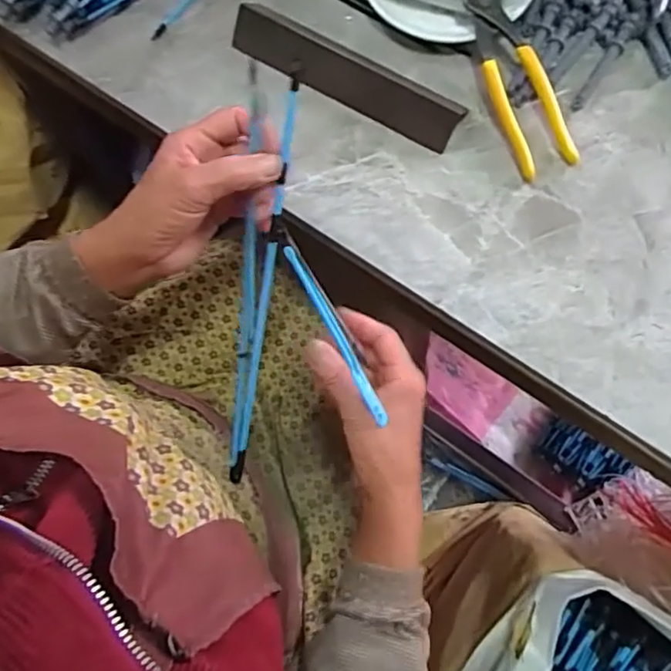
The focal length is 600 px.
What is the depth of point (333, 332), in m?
0.428
